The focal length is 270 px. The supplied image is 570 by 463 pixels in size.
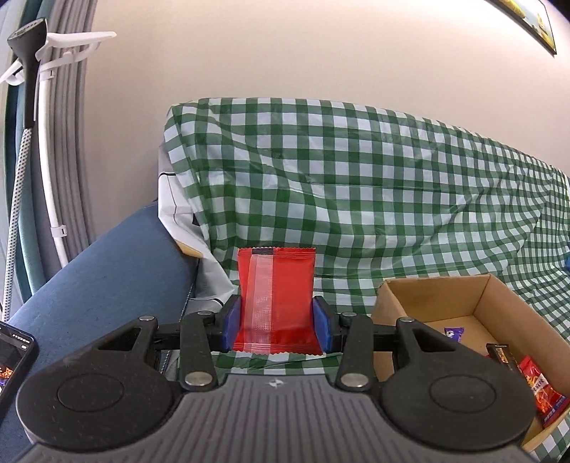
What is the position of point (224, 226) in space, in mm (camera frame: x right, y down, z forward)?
(-116, -26, 561)

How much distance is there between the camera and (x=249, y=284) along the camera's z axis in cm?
15.2

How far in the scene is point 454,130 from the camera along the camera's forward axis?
616 mm

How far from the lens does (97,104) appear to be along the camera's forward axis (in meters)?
0.642

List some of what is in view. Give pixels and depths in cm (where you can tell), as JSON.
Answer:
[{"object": "cardboard box", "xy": [485, 295], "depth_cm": 42.5}, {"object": "phone", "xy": [14, 357]}, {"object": "green checked cloth", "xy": [374, 177], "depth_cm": 60.4}, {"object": "flat red snack packet", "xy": [281, 285], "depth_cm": 15.2}, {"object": "garment steamer stand", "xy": [29, 71]}, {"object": "purple wrapper", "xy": [455, 332]}]

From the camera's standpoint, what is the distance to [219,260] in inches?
23.05

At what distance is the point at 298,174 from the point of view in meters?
0.586

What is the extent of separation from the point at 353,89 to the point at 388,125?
18.0 cm

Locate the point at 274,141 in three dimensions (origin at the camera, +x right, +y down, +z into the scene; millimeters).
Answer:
(-8, -221, 579)

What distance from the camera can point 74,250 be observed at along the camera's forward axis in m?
0.682

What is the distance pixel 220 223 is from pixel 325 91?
0.486 metres

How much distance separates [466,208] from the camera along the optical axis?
627mm

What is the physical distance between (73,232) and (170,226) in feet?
1.714

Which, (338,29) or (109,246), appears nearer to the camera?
(109,246)

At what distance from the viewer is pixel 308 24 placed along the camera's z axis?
1.965ft

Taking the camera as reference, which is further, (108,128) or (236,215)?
(108,128)

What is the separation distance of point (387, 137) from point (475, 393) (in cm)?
66.2

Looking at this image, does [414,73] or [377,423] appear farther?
[414,73]
